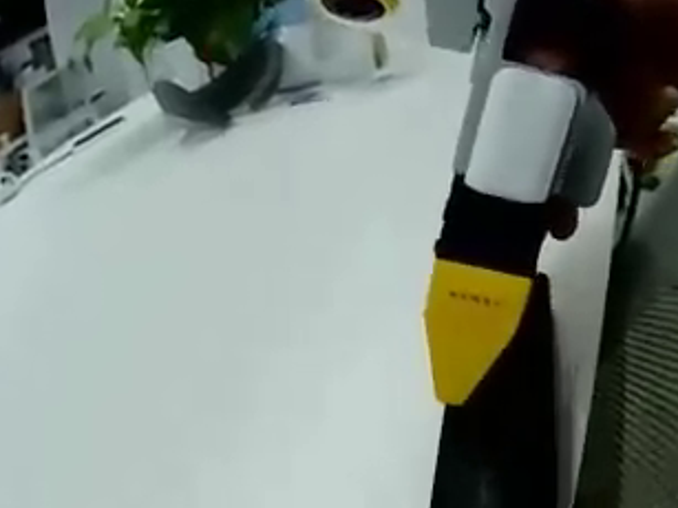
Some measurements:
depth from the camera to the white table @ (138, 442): 18.0 centimetres
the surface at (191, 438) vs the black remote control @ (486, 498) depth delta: 6.7 centimetres
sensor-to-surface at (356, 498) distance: 13.6 centimetres
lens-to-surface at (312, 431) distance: 16.3 centimetres
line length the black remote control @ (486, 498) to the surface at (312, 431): 7.4 centimetres
